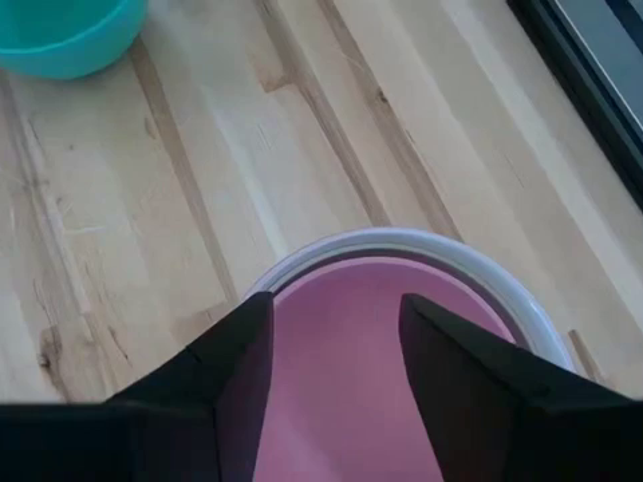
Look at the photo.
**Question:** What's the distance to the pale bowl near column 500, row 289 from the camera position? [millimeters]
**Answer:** 231 millimeters

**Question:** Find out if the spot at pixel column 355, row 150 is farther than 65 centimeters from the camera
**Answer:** no

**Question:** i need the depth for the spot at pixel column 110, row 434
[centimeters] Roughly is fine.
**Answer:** 3 centimeters

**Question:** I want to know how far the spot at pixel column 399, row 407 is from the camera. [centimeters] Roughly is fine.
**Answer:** 24 centimeters

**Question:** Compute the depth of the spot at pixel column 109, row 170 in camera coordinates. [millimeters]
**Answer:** 315 millimeters

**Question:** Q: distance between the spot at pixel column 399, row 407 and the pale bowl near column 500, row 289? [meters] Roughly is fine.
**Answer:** 0.08 meters

